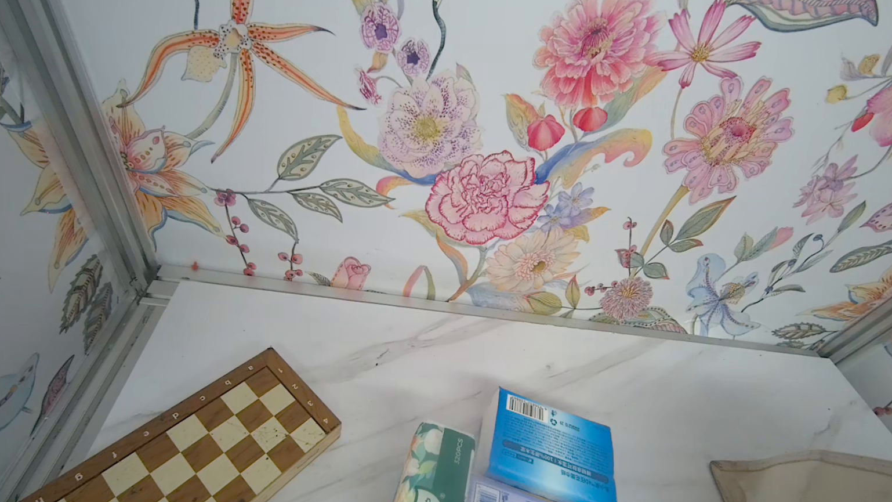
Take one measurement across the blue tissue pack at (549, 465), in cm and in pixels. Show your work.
True size ≈ 9.2 cm
Edge pixels: (538, 495), (571, 413)
Size in pixels = √((571 - 538)² + (495 - 413)²) = 88 px
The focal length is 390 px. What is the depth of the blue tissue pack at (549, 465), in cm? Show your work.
Distance = focal length · true size / size in pixels = 390 · 9.2 / 88 = 40.8 cm
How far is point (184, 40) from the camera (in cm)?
36.8
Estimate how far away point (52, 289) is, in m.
0.41
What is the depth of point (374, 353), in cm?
50.4
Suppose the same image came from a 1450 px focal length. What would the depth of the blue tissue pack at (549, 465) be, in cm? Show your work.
Distance = focal length · true size / size in pixels = 1450 · 9.2 / 88 = 151.6 cm
